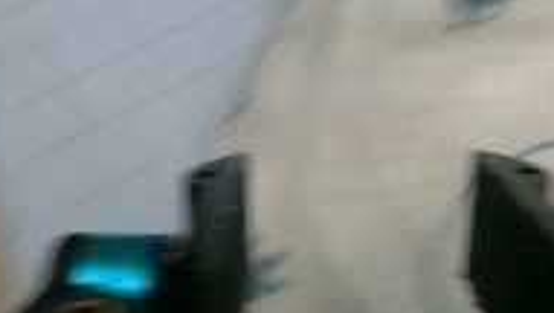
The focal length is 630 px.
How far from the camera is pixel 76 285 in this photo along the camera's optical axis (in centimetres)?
7.1

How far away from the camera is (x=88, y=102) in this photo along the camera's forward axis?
0.21m

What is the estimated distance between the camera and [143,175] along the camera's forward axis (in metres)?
0.20

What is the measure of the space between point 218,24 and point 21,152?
3.02 inches

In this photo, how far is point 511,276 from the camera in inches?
3.38

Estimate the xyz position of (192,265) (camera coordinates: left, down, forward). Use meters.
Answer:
(0.010, 0.012, 0.072)

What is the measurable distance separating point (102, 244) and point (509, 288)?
0.06 m

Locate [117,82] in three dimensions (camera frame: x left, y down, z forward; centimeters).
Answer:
(5.2, -2.4, 21.1)

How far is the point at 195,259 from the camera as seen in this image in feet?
0.24

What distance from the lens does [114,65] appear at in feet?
0.70

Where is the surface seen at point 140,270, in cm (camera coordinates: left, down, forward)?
(1.6, 1.3, 7.3)

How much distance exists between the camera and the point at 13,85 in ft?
0.71

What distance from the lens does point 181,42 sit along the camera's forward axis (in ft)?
0.71

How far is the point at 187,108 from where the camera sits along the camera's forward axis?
0.667 feet
